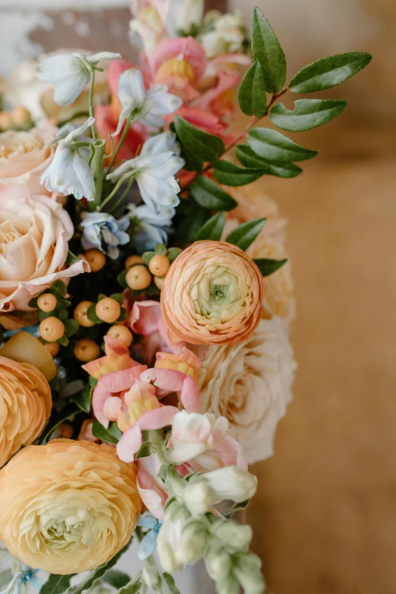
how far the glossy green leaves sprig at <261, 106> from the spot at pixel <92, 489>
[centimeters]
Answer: Around 21.5 centimetres
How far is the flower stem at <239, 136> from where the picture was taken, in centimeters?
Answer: Around 41.6 centimetres
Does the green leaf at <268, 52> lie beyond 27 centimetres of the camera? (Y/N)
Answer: Y
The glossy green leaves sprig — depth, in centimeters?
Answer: Around 38.6 centimetres
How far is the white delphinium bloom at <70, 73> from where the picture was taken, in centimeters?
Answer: Around 35.2 centimetres
